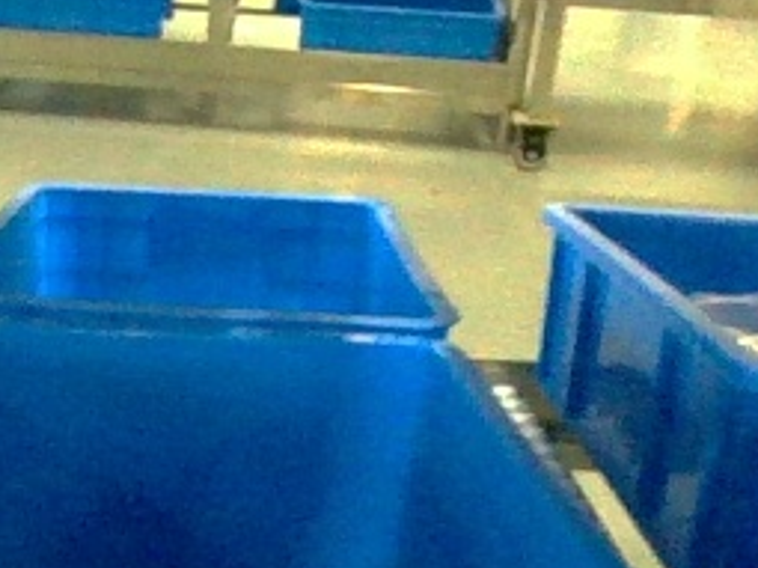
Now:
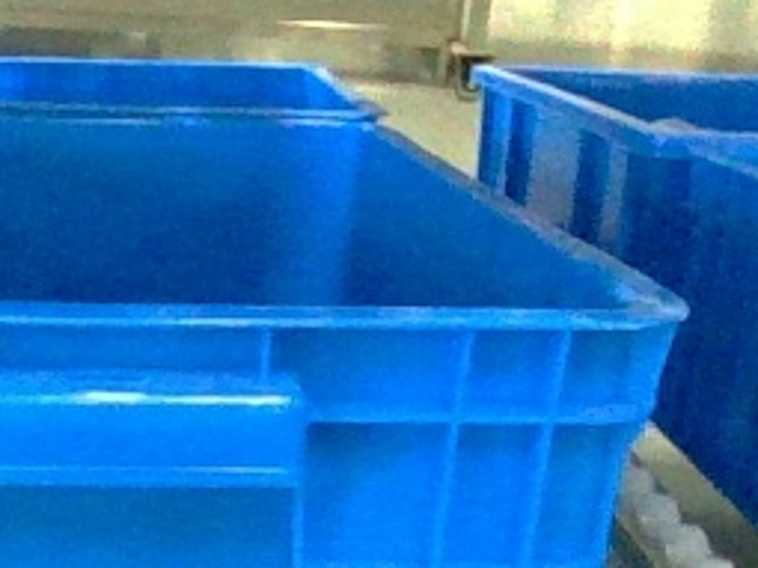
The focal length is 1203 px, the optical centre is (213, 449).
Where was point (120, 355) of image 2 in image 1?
out of view
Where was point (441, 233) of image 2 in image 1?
[522, 533]
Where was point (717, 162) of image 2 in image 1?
out of view
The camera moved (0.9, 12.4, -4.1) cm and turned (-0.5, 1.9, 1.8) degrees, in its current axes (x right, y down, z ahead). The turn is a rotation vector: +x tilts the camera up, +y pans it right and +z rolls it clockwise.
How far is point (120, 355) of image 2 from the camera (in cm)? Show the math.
Same point in image 1: out of view, so can't triangulate
Estimated depth ~ 30.3 cm
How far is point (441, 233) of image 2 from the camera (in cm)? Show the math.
Same point in image 1: (522, 533)
Lens distortion: small
Corrected for the turn = (522, 533) rotated by (0.5, -1.9, -1.8) degrees = (482, 513)
Shift in y = 513 - 233 = 280 px
Pixels from centre = 513 - 449 = 64 px
Depth = (focal length * move down - pixels from centre * move ahead) / shift = (1203 * 12.4 - 64 * (-4.1)) / 280 = (14917.2 - (-262.4)) / 280 = 15179.6 / 280 = 54.2 cm
